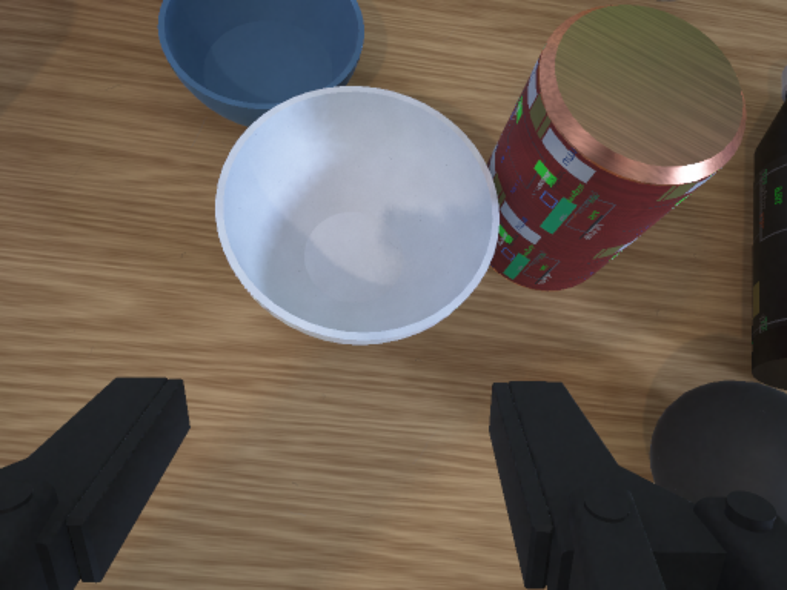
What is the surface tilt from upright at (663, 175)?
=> 44 degrees
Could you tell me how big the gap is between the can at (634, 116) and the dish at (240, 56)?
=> 77 mm
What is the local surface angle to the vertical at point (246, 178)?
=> 16 degrees
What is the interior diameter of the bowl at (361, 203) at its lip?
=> 104 mm
